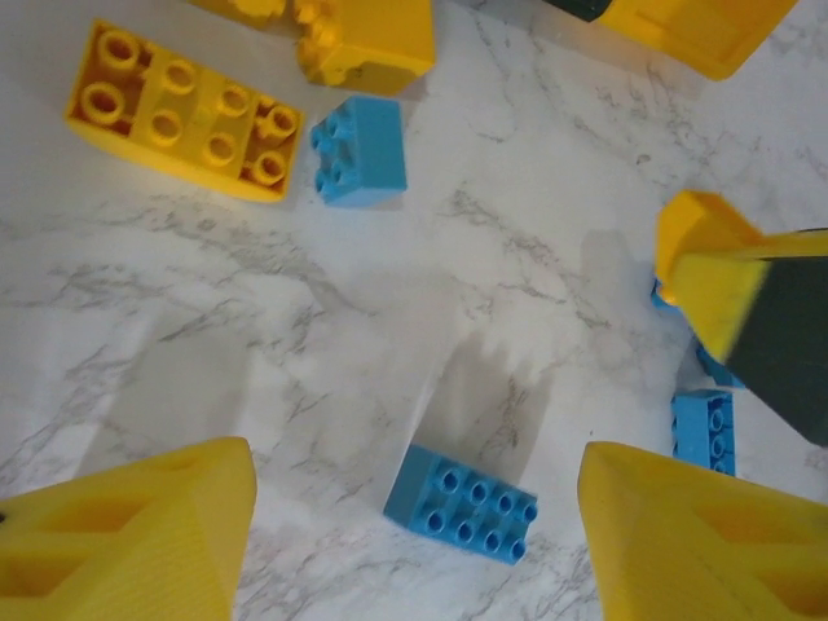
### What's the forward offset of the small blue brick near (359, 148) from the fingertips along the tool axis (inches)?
4.1 inches

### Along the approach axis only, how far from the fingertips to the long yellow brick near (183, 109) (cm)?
9.1 centimetres

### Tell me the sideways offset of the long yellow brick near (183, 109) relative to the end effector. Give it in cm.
left: 7.1 centimetres

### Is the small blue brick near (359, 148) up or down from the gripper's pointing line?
up

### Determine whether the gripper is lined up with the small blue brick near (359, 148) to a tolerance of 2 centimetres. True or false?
false

